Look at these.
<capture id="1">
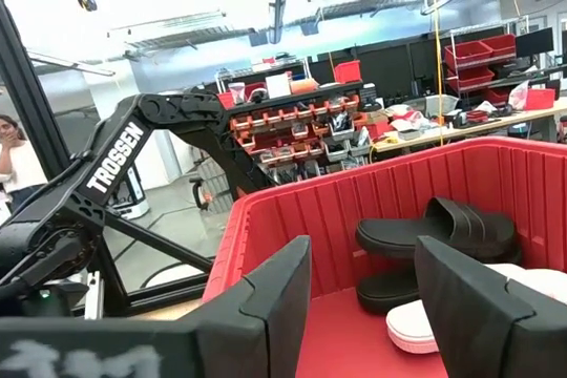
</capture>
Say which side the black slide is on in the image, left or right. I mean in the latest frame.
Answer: Right
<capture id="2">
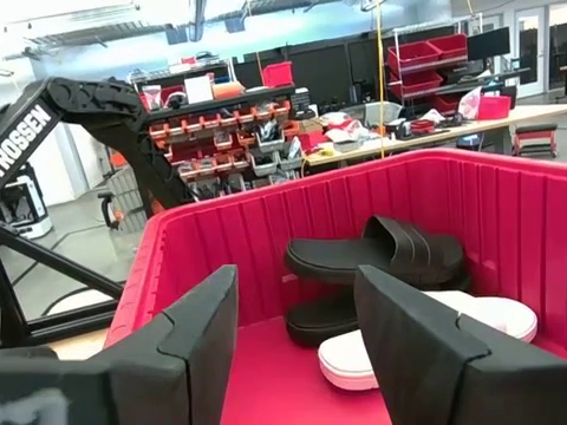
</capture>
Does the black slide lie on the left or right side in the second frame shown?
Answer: Right
